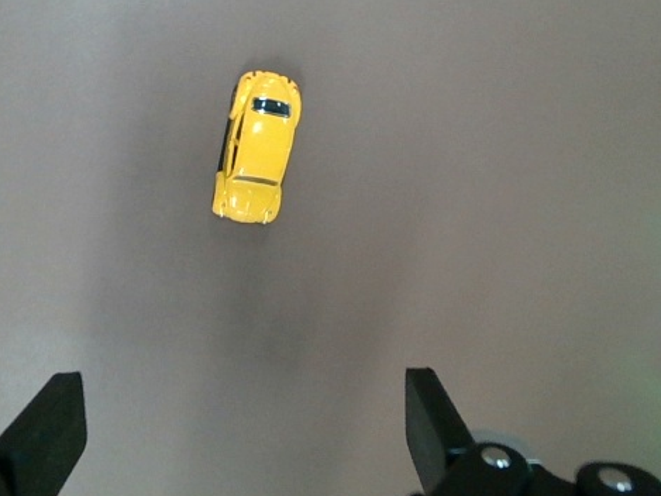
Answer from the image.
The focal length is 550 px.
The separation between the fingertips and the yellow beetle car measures 0.23m.
